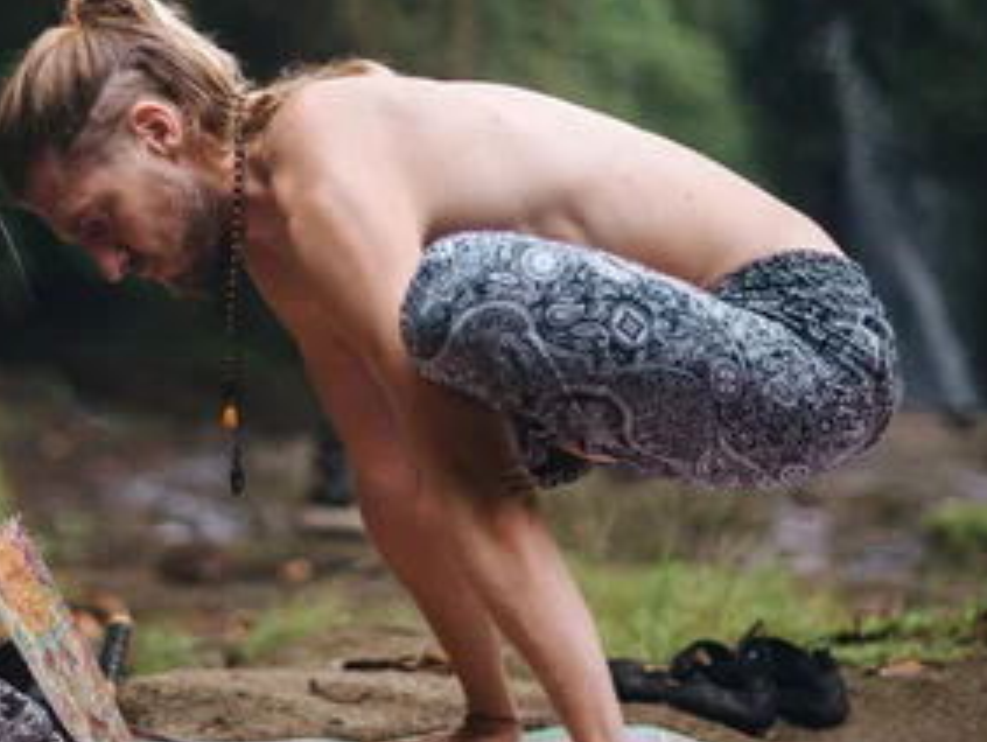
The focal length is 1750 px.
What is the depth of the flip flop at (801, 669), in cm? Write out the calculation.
Endpoints: (761, 620), (829, 729)
Actual size ≈ 23.4 cm
Size in pixels = sqrt((829 - 761)^2 + (729 - 620)^2) = 128 px
Depth = focal length * actual size / size in pixels = 1750 * 23.4 / 128 = 319.9 cm
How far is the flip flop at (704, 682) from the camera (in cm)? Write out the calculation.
Endpoints: (608, 662), (778, 707)
Actual size ≈ 31.9 cm
Size in pixels = sqrt((778 - 608)^2 + (707 - 662)^2) = 176 px
Depth = focal length * actual size / size in pixels = 1750 * 31.9 / 176 = 317.2 cm
